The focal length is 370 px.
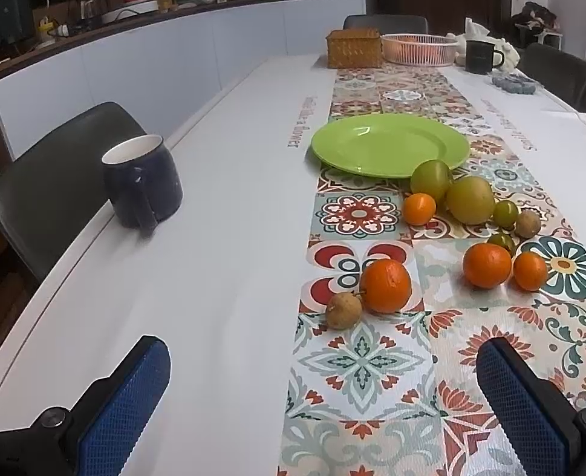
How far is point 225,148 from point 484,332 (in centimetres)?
47.6

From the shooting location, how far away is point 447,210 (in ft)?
1.257

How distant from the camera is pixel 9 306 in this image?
1101 mm

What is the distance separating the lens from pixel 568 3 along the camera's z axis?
4.722ft

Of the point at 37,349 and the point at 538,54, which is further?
the point at 538,54

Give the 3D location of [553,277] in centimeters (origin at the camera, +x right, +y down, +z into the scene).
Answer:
(23.7, 3.8, 28.0)

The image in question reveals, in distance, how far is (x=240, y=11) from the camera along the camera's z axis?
6.145 ft

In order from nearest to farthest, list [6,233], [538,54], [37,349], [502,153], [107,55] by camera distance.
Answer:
[37,349], [6,233], [502,153], [538,54], [107,55]

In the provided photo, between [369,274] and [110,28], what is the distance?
134.5 centimetres

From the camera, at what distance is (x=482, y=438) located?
0.610 ft

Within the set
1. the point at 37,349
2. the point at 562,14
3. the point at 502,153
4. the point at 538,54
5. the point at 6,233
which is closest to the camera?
the point at 37,349

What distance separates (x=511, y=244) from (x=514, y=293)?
0.047 metres

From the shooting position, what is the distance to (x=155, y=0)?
4.295ft

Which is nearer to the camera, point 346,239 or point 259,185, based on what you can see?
point 346,239

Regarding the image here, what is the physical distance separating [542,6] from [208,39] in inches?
85.96

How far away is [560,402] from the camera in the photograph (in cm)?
6.4

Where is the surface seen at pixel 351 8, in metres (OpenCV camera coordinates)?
(0.308, -1.297, 1.800)

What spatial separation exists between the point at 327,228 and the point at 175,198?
189 millimetres

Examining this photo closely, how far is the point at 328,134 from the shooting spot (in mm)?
538

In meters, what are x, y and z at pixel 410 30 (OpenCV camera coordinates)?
(0.476, -0.871, 1.327)

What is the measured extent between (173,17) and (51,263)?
1.556 metres

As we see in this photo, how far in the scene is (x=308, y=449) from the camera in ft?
0.663

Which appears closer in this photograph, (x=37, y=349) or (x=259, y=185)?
(x=37, y=349)
